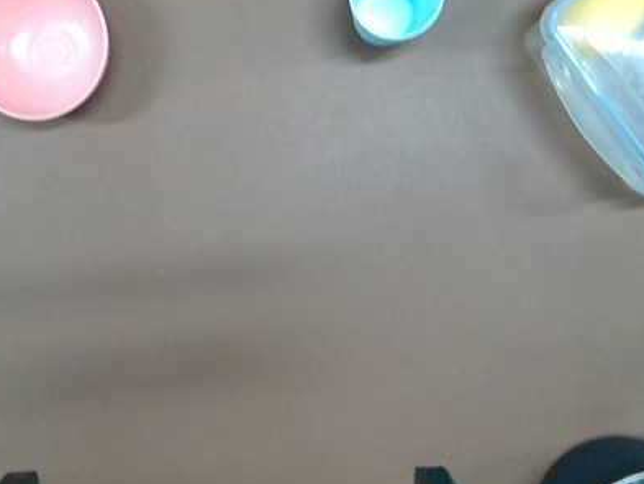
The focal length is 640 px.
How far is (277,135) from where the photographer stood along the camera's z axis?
594mm

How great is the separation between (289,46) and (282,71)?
0.023 metres

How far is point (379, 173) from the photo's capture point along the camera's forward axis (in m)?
0.601

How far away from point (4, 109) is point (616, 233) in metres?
0.573

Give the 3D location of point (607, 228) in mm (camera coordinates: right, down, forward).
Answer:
(266, -12, 613)

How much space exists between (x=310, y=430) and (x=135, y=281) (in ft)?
0.745

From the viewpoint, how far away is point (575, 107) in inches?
21.95

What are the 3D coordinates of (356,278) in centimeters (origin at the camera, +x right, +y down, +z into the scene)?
(3.2, 3.4, 61.2)

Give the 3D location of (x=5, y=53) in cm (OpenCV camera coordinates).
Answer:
(-29.1, -17.4, 56.1)

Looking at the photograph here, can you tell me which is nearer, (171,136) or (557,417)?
(171,136)

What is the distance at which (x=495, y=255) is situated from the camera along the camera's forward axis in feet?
2.011

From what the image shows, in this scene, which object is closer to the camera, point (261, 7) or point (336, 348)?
point (261, 7)

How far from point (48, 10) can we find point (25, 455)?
1.438ft

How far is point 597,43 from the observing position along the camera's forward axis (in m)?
0.546

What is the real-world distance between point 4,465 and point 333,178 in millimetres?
445

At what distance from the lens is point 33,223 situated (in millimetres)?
597

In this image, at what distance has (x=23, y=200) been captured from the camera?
0.594 m

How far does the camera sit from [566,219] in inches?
24.06

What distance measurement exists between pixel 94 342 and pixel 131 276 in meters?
0.077

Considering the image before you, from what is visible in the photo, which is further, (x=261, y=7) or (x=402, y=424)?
(x=402, y=424)

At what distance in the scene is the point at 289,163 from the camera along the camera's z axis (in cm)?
59.7
